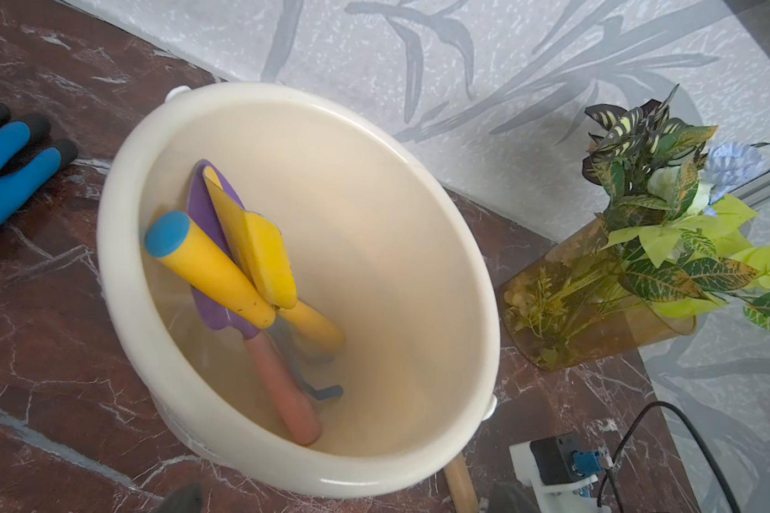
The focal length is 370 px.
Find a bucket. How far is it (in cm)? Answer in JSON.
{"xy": [386, 263], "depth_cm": 30.2}
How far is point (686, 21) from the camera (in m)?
0.461
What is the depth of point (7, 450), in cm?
23.2
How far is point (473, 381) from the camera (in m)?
0.200
